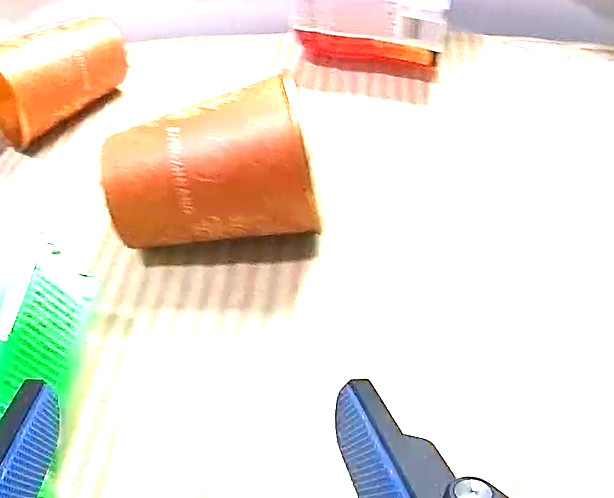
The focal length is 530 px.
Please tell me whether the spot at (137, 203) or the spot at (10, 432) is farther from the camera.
the spot at (137, 203)
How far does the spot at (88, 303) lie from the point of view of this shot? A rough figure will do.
18 centimetres
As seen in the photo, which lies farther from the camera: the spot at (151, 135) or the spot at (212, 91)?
the spot at (212, 91)
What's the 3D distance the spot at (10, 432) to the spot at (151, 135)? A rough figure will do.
14 centimetres
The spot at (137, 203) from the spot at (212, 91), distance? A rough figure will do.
15 centimetres
